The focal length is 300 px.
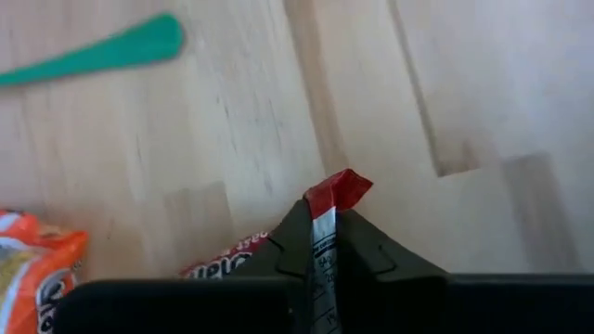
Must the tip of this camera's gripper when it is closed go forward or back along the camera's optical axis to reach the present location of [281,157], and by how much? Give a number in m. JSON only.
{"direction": "forward", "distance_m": 0.022}

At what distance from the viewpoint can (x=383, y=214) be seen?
0.411 feet

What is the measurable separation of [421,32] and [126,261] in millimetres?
164

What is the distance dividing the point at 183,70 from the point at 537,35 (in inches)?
5.91

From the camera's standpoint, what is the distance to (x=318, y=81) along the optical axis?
130mm

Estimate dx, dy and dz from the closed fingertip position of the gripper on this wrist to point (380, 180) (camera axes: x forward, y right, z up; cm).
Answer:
(1.7, 2.5, 1.2)

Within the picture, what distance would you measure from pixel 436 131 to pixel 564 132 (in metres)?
0.05

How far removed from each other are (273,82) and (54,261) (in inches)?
4.32

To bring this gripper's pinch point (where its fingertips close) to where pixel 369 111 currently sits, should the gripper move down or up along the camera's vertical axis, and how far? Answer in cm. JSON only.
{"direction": "up", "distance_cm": 4.1}

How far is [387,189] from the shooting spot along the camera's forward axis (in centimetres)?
12.6

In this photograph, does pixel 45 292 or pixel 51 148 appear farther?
pixel 51 148

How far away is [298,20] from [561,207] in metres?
0.13

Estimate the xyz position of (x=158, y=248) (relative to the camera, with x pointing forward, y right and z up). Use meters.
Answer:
(0.136, -0.062, -0.037)

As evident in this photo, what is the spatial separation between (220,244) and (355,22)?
0.368 ft

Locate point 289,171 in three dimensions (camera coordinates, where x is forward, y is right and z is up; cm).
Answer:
(13.0, -0.3, -0.2)

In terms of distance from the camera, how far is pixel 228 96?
0.441ft

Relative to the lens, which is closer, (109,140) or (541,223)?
(541,223)

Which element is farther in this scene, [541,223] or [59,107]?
[59,107]

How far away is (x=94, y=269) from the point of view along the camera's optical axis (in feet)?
0.45

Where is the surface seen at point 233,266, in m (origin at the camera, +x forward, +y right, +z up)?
(0.105, -0.022, -0.035)

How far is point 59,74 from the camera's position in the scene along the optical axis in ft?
0.47

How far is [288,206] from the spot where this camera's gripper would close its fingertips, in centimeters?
2.5

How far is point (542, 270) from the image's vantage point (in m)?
0.12

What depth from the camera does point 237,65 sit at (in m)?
0.14

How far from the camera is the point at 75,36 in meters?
0.14
